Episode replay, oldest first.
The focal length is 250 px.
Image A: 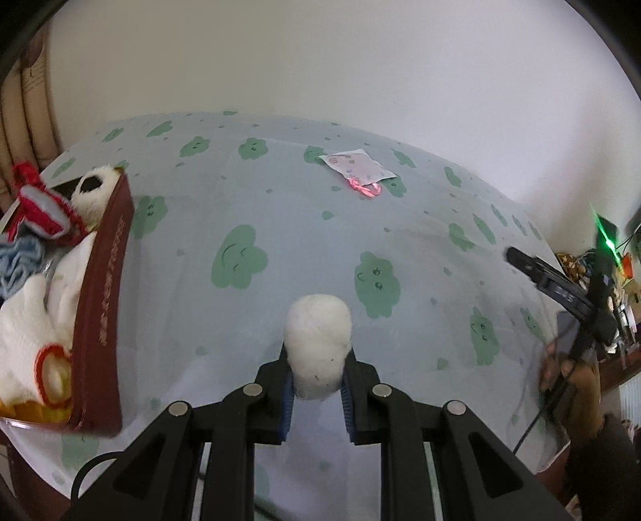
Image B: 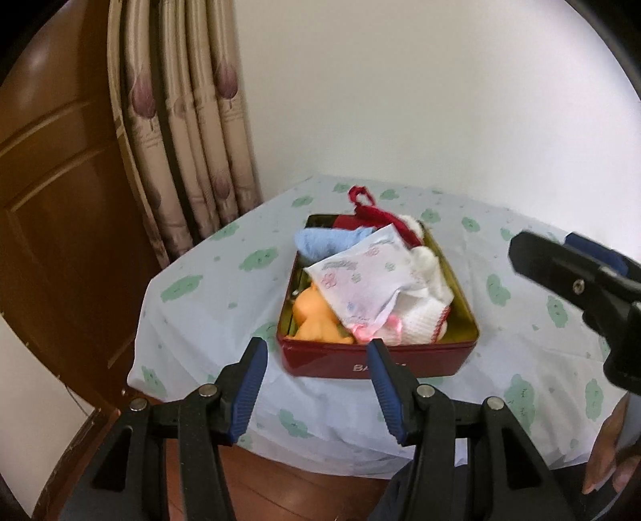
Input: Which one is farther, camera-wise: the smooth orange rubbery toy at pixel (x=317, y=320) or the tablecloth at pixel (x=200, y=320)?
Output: The tablecloth.
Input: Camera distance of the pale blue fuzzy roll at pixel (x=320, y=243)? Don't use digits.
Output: Twenty-seven centimetres.
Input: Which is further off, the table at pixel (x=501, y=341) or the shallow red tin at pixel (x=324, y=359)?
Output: The table.
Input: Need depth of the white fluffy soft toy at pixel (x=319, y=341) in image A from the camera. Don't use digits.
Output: Ten centimetres.
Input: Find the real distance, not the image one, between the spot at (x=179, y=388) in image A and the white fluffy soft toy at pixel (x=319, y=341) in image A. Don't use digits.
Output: Eleven centimetres.
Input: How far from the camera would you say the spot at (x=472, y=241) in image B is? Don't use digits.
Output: Forty centimetres.
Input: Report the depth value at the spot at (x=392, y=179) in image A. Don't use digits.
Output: Thirty-five centimetres.
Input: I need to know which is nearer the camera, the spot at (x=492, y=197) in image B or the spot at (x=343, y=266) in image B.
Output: The spot at (x=343, y=266) in image B.
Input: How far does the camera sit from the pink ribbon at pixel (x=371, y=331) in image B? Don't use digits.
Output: Twenty centimetres.
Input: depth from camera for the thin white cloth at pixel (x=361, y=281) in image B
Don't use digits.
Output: Twenty-one centimetres.
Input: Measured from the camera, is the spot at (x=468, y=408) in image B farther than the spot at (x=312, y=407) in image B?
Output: No.
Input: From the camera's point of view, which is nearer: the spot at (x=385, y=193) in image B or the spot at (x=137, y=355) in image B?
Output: The spot at (x=137, y=355) in image B.
